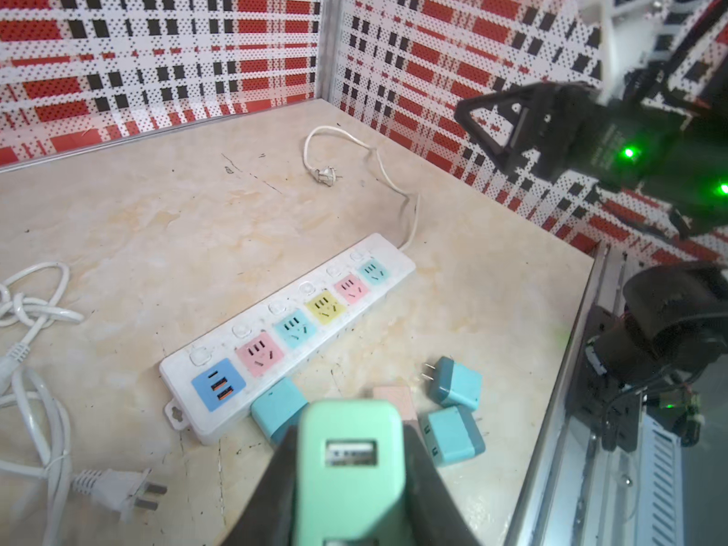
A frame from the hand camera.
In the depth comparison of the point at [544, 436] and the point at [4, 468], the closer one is the point at [4, 468].
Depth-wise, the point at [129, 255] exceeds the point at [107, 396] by 9.7 cm.
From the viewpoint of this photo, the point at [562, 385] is 38.3 cm away.
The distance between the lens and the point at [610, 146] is 24.3 cm.
